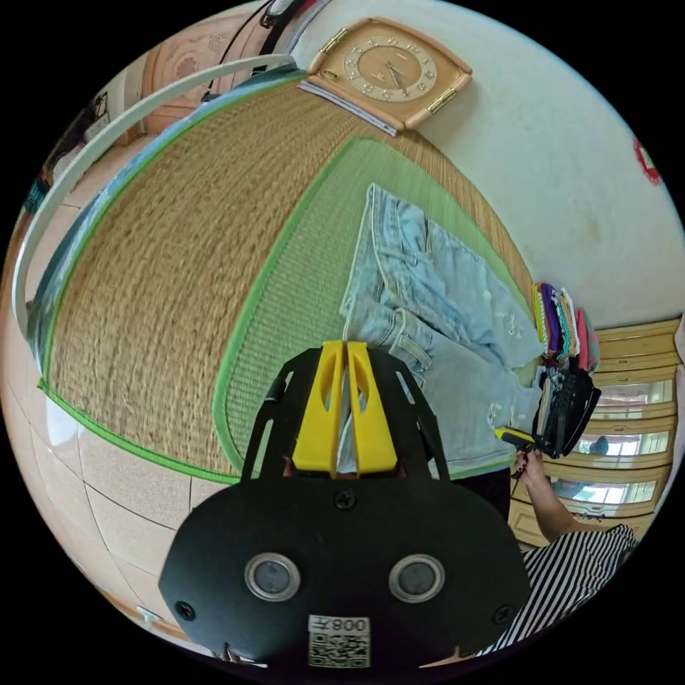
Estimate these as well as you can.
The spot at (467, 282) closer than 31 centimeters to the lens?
No.
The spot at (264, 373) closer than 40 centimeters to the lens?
Yes.
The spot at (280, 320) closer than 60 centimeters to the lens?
Yes.
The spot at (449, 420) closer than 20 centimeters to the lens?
No.
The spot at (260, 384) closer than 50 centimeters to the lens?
Yes.
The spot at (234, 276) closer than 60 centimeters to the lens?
Yes.
